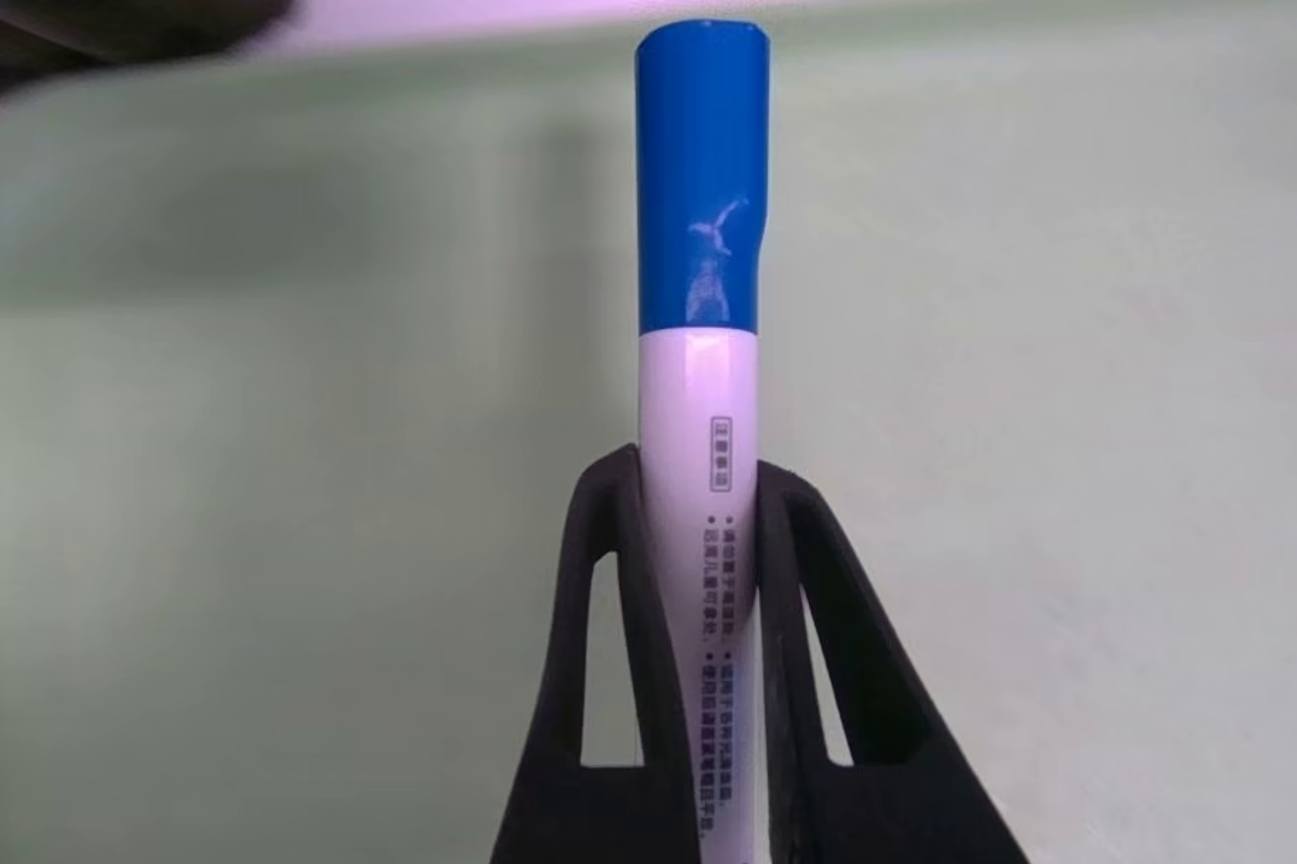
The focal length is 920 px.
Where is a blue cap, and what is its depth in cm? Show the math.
Location: (704, 58)
Opposite edges: (637, 176), (766, 176)
Size in the image = 766 - 637 = 129 px
True size: about 1.9 cm
Distance = focal length * true size / size in the image = 920 * 1.9 / 129 = 13.6 cm
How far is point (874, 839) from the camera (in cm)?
8.7
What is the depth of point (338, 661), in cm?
17.6
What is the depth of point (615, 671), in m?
0.173
